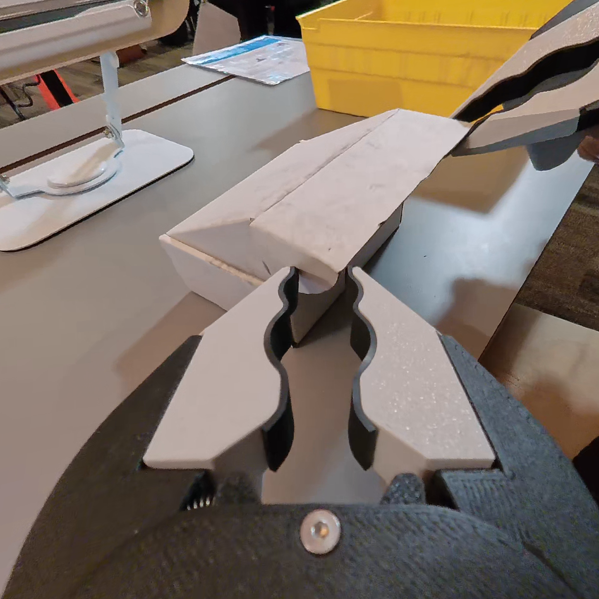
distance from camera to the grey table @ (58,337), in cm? about 25.5 centimetres
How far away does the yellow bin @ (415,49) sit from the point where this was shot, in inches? about 13.7 inches
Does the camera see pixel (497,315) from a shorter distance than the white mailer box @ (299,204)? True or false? false
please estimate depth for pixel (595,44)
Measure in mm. about 171 millimetres
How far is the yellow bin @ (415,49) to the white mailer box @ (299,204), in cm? about 31.5 centimetres
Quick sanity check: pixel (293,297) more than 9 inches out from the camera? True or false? false
